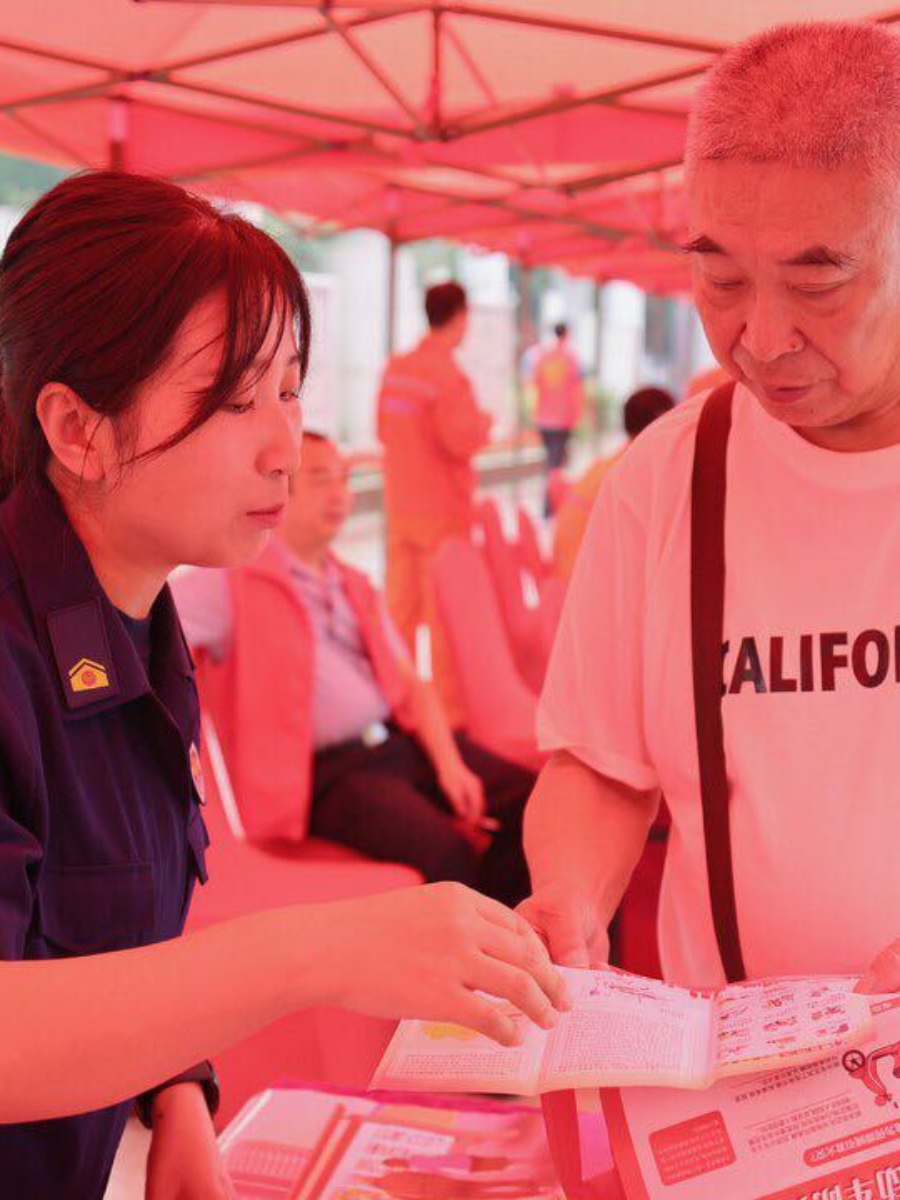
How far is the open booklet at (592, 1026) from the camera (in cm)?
111.2
